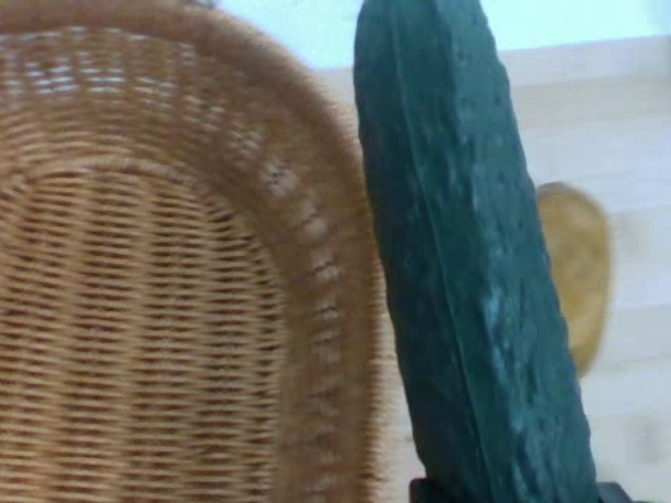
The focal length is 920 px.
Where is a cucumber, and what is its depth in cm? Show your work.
Position in the image: (481, 337)
Opposite edges: (397, 345), (558, 310)
Apparent size = sqrt((558 - 397)**2 + (345 - 310)**2) = 165 px
Physical size ~ 2.9 cm
Depth = focal length * physical size / apparent size = 920 * 2.9 / 165 = 16.2 cm
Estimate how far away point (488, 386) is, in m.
0.149
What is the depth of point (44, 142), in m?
0.428
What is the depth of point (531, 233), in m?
0.162
